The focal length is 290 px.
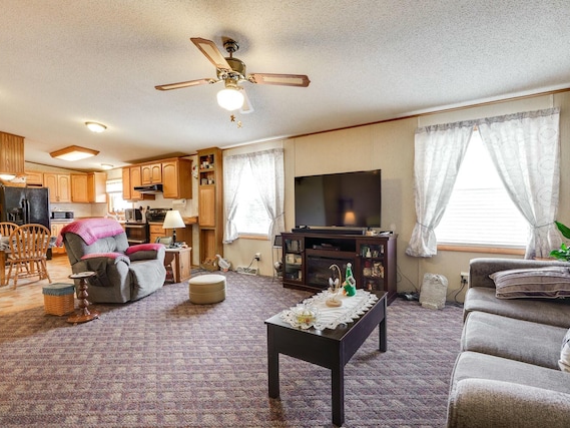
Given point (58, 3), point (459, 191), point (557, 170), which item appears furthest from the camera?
point (459, 191)

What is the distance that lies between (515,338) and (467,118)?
104 inches

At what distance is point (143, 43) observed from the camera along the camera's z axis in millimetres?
2245

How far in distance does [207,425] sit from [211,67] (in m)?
2.68

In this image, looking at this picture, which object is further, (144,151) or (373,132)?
(144,151)

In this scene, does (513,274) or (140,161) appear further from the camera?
(140,161)

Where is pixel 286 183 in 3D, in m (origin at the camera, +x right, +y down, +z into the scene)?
(0.01, -0.49, 4.66)

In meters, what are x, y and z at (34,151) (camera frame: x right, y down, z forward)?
(-5.29, -1.32, 5.98)

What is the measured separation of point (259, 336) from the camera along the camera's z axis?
8.58 feet

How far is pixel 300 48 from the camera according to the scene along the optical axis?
225 cm

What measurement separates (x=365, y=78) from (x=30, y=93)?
3.76 metres

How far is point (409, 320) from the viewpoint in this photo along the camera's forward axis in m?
2.91

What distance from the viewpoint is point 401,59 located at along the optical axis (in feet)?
7.77

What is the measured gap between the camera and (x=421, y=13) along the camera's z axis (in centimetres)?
183

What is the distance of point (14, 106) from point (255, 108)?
317 cm

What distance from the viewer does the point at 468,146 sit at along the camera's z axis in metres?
3.30

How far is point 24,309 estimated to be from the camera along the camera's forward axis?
3.32 metres

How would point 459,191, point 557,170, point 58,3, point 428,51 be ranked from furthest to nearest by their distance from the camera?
point 459,191 → point 557,170 → point 428,51 → point 58,3

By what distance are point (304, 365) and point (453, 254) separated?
2380 mm

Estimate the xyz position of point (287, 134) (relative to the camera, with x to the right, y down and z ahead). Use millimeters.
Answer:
(29, -1252, 4520)

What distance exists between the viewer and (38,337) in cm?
258

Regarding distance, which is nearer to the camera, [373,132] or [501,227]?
[501,227]

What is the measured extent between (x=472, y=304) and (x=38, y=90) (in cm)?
471
